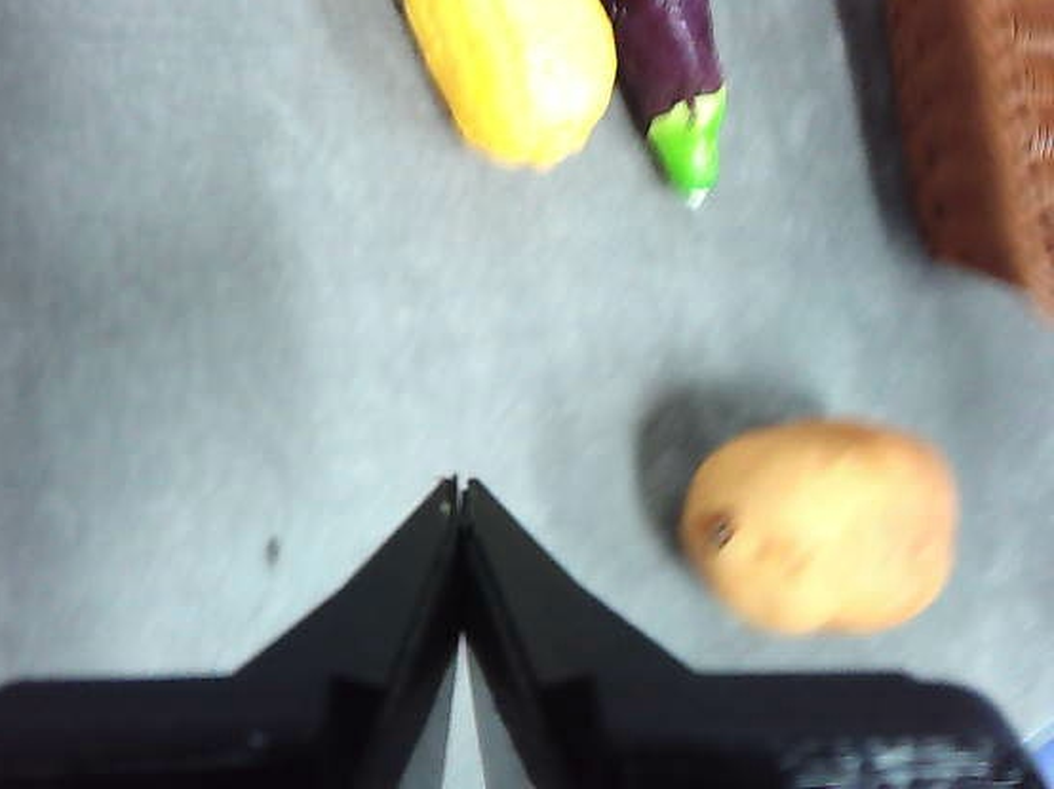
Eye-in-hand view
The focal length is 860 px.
Question: Imagine looking back at the camera from the far side of the scene. Would the potato located at (x=820, y=523) be on your right or left compared to the corn located at (x=484, y=10)?
Answer: left

Question: To drop the potato located at (x=820, y=523) out of the shot soonest, which way should the camera pan, left or right?
Answer: left

